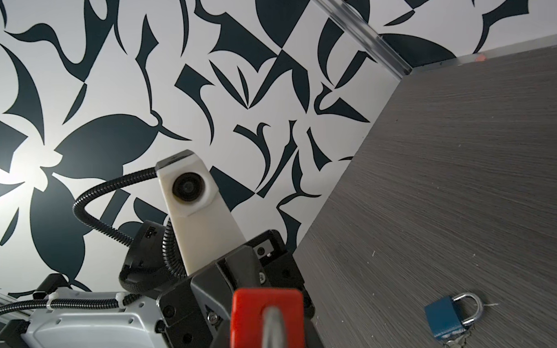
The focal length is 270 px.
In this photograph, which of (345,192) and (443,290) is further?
(345,192)

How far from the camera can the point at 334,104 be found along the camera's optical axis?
2.462ft

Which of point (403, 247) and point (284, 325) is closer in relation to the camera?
point (284, 325)

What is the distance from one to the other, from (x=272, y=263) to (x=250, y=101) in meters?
0.547

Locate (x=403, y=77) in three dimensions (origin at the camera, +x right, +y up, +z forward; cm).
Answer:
(31.1, 22.6, 70.3)

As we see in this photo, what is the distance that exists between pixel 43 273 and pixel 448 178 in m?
0.915

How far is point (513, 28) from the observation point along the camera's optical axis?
47.2cm

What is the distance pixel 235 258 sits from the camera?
0.596ft

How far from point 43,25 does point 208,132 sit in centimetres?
40.5

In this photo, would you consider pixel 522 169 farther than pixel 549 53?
No

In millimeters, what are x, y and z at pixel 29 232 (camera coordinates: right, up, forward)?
(-608, -132, 638)

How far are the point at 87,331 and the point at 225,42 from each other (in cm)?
59.4

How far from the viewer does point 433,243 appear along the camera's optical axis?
40.2cm

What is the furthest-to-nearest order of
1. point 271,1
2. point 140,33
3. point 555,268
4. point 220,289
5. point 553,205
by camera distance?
point 271,1 → point 140,33 → point 553,205 → point 555,268 → point 220,289

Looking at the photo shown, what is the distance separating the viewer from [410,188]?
19.36 inches

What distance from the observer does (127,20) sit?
23.82 inches

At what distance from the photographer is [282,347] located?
7.2 centimetres

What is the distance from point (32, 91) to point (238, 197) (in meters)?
0.521

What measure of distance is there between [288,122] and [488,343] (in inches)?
22.12

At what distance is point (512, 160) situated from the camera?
370 millimetres

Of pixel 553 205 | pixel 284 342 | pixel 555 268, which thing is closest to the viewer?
pixel 284 342

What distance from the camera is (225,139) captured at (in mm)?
702

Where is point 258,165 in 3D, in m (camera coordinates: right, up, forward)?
(-0.057, 0.020, 0.735)
